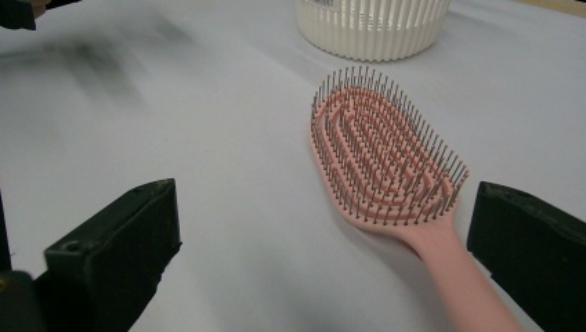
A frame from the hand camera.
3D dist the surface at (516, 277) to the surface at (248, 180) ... 15.4 cm
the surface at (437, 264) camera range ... 13.1 cm
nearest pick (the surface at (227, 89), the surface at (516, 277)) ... The surface at (516, 277)
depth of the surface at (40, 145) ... 24.4 cm
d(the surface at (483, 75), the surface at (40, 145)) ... 37.2 cm
